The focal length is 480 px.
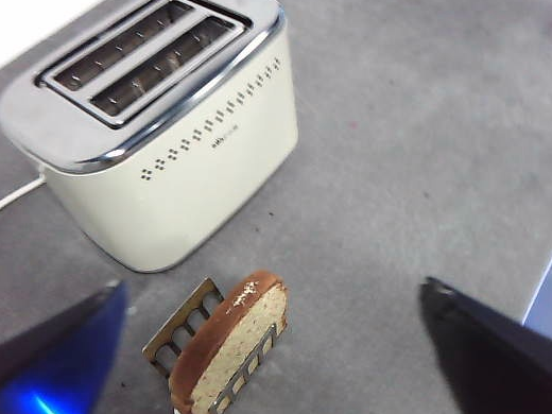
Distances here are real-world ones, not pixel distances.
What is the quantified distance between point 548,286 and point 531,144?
17.0cm

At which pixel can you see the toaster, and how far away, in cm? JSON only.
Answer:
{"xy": [168, 123], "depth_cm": 36.5}

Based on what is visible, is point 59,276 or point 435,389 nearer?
point 435,389

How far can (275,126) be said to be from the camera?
48.5 centimetres

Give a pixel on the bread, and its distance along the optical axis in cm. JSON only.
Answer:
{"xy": [230, 347], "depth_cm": 32.1}

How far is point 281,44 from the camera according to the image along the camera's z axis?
0.430m

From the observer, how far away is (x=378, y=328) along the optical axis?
0.430 meters

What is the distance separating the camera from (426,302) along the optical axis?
0.131 metres

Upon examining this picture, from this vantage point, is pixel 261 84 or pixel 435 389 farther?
pixel 261 84

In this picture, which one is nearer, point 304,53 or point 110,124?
point 110,124

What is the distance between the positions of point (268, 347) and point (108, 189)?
187 mm

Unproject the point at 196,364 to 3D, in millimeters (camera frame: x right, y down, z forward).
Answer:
(-48, 97, 297)

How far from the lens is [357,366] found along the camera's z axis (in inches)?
16.27

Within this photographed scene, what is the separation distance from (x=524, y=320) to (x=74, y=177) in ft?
1.264

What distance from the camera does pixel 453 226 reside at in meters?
0.482

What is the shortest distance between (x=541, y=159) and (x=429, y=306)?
1.527 ft

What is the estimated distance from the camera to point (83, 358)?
0.105m

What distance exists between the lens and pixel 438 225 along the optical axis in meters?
0.485

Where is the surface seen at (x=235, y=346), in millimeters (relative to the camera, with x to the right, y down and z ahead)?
(-28, 94, 328)
